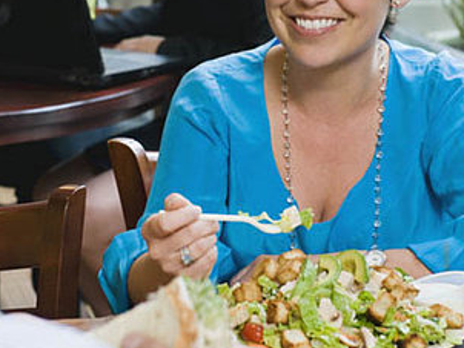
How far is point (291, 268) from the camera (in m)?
1.589
